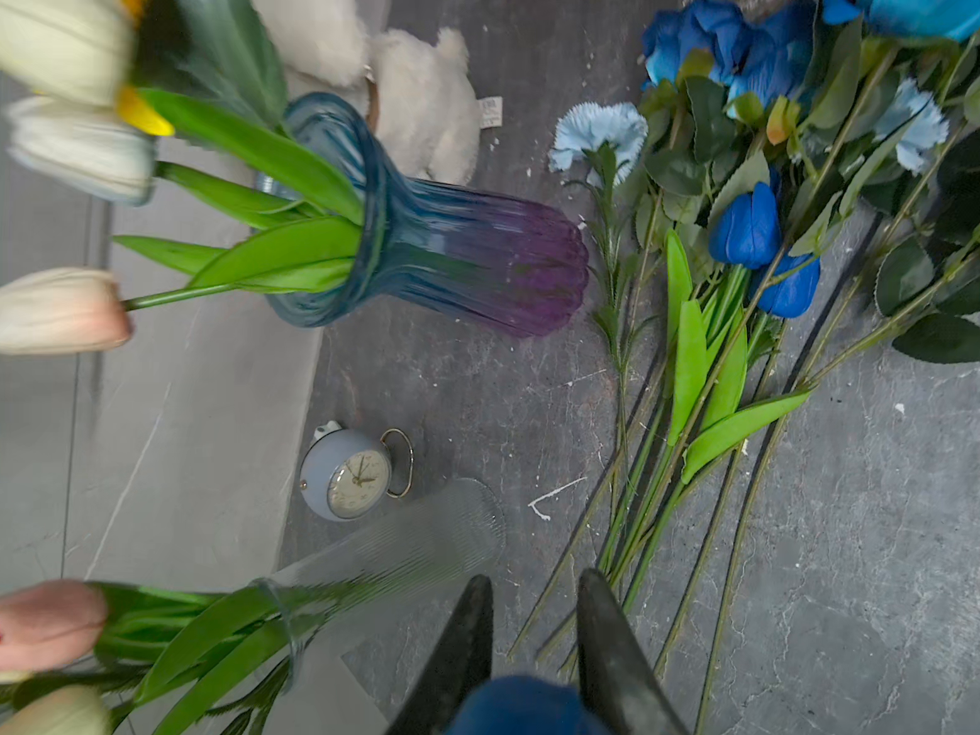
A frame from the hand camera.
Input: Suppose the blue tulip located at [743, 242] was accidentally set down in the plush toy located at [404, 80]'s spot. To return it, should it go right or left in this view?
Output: right
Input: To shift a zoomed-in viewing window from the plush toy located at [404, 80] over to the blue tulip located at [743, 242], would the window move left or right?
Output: right
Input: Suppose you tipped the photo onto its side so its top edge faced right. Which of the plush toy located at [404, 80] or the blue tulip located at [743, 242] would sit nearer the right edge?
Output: the plush toy
